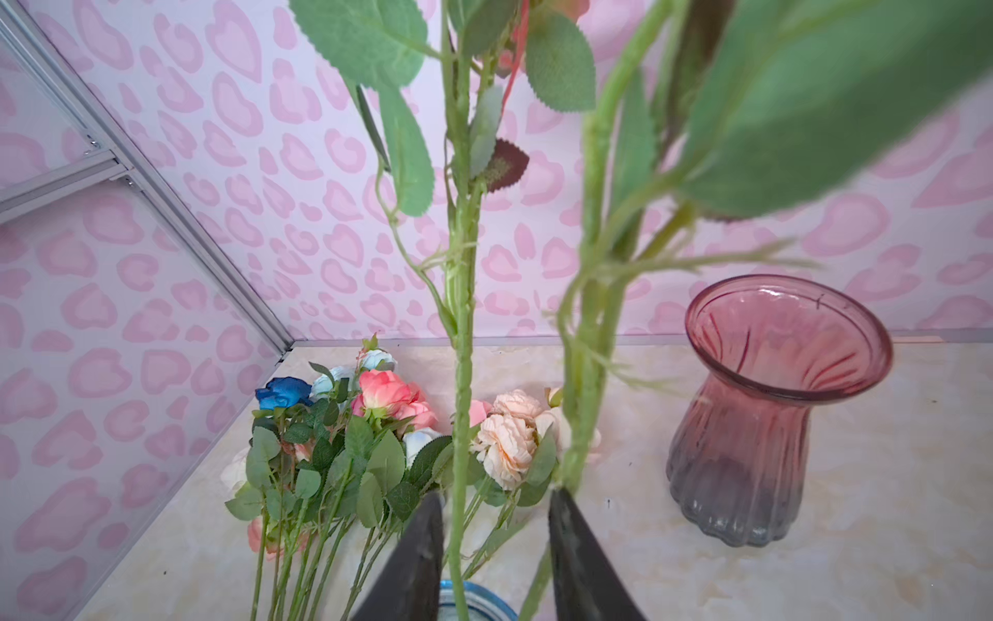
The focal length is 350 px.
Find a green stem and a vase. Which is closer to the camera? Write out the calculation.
Green stem: at (260, 561), depth ≈ 38.1 cm
Vase: at (791, 345), depth ≈ 23.7 cm
Comparison: 23.7 < 38.1
Closer to the camera: vase
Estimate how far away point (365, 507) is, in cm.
37.4
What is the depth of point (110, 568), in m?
0.515
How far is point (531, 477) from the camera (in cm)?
35.5
